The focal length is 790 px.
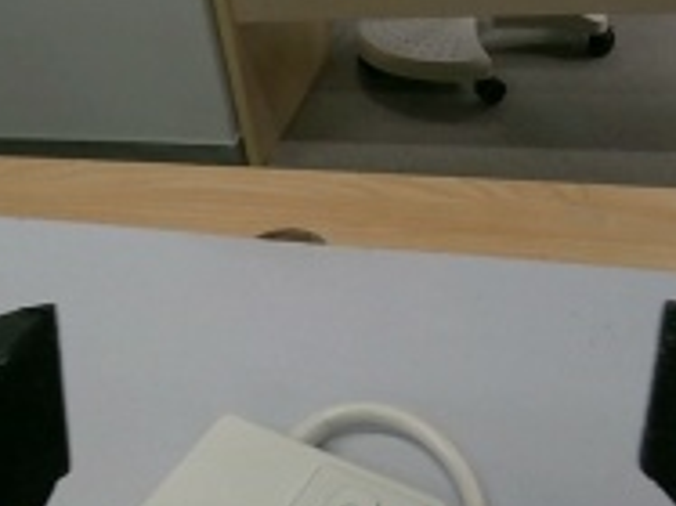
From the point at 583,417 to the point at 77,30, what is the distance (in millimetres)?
1441

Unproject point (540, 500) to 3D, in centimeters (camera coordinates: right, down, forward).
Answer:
(6.6, 8.1, 25.6)

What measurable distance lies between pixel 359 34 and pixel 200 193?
1535 mm

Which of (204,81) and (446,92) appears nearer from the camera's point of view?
(204,81)

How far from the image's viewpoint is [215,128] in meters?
1.581

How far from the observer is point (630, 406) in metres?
0.284

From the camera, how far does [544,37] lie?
2080 mm

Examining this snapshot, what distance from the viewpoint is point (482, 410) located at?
11.40 inches

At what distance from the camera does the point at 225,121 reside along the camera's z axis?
5.134ft

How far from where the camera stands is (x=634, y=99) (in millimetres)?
1777

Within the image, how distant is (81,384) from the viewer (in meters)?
0.320

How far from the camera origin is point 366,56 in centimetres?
191.4

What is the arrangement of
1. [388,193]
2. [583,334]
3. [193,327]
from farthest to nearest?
[388,193], [193,327], [583,334]

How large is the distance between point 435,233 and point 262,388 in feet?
0.488

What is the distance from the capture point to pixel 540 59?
1983 mm

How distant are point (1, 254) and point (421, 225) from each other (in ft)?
0.732

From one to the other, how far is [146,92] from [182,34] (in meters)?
0.155

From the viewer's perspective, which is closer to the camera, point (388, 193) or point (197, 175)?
point (388, 193)

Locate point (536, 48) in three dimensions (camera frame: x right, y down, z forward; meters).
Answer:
(0.495, -0.511, 2.038)

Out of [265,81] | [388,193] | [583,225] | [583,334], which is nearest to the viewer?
[583,334]

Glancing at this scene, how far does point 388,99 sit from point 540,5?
59.0 cm

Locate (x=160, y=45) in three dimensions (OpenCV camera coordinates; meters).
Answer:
(-0.337, -0.392, 1.491)

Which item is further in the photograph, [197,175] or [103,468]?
[197,175]
